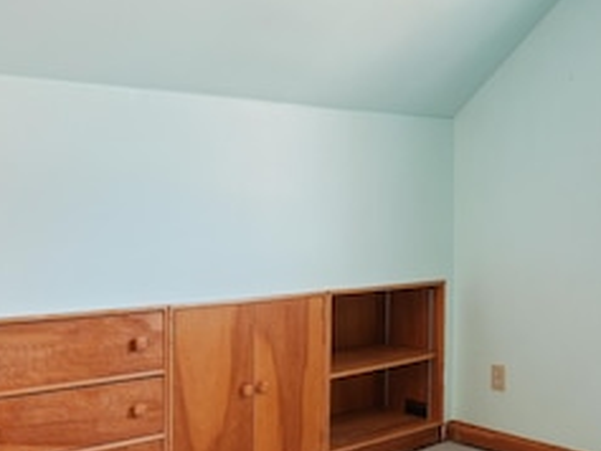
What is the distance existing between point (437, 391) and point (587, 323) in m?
0.79

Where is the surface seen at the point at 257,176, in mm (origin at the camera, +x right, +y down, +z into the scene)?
(-182, -201, 3114)

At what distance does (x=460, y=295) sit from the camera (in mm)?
3968

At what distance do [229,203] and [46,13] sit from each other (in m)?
1.05

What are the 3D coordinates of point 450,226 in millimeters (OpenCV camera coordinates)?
(729, 1, 3962)

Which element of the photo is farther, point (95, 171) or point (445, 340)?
point (445, 340)

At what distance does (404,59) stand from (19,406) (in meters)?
2.05

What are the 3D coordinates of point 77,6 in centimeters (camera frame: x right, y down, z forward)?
(-68, -67, 229)

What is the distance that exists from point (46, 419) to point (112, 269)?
54 cm

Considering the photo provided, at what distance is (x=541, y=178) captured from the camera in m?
3.64

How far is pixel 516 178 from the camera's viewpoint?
373 centimetres

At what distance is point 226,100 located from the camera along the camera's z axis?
118 inches

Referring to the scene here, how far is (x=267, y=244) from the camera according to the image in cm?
315

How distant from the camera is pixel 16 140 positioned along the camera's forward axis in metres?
2.40

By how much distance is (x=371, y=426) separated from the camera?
12.3 feet

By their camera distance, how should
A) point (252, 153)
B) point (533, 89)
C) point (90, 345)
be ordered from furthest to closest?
point (533, 89), point (252, 153), point (90, 345)

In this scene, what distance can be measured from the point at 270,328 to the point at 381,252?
0.75 metres

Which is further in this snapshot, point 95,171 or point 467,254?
point 467,254

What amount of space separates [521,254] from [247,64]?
1.65 m

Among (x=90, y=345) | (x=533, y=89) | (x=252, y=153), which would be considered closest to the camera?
(x=90, y=345)

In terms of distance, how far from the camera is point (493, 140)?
382 cm

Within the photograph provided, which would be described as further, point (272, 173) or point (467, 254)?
point (467, 254)

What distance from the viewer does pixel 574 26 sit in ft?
11.4
